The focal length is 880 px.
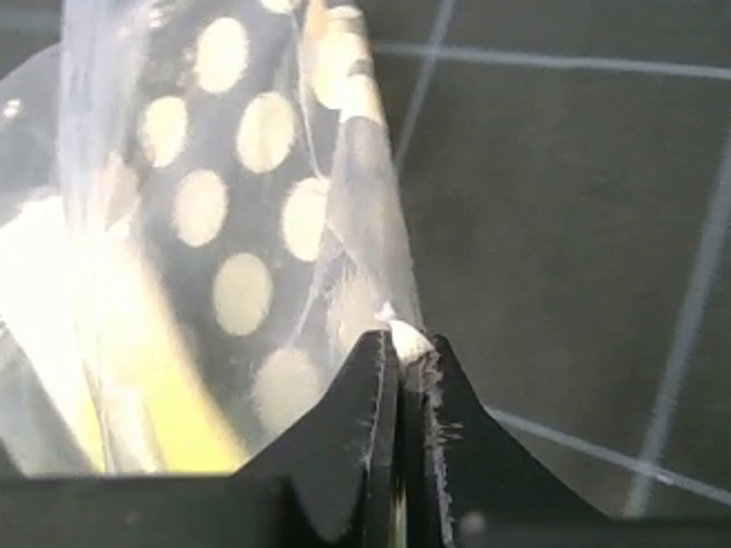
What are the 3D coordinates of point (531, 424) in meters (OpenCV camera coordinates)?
(0.047, 0.042, 0.243)

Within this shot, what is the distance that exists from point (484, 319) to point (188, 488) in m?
0.23

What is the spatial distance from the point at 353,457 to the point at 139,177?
0.672ft

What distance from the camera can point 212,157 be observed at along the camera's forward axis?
27.1 centimetres

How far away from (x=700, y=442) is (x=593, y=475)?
0.03 m

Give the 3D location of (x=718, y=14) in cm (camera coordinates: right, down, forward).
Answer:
(9.8, -7.2, 23.5)

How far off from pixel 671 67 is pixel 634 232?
0.159ft

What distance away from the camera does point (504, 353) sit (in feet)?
0.83

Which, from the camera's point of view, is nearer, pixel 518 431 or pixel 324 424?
pixel 324 424

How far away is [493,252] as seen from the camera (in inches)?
10.28

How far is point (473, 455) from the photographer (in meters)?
0.09

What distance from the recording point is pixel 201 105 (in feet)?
0.90

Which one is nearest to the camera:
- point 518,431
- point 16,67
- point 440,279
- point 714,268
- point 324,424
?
point 324,424

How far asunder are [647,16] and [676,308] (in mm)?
87

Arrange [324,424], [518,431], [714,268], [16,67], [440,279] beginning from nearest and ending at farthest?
[324,424] → [714,268] → [518,431] → [440,279] → [16,67]

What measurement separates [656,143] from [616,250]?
0.03m

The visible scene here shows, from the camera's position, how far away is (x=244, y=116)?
0.884 ft

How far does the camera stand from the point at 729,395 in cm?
21.2

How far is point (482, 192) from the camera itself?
0.880ft

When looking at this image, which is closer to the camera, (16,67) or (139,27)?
(139,27)

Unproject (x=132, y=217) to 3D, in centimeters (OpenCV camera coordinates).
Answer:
(-7.2, -1.8, 27.5)

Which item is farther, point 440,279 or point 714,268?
point 440,279

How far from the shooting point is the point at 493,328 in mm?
256
